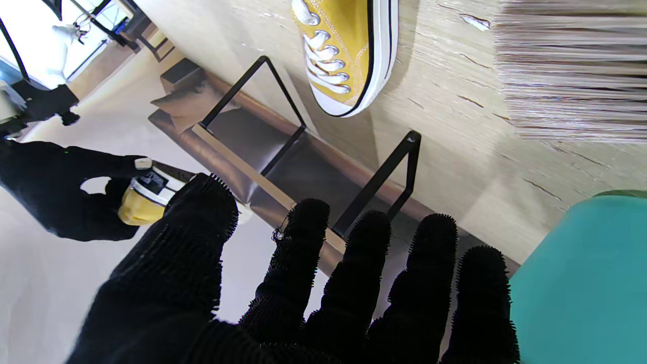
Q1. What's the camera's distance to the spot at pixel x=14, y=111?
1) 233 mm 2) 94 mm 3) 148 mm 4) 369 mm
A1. 1)

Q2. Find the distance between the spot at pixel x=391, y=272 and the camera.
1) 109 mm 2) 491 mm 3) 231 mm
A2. 2)

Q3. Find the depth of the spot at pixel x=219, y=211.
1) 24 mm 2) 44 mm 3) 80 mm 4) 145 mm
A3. 3)

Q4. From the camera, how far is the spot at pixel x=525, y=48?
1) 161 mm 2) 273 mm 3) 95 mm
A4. 1)

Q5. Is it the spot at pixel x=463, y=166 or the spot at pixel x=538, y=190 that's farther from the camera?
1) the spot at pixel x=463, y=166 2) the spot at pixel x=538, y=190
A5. 1)

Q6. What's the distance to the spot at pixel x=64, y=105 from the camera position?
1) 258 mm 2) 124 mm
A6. 1)

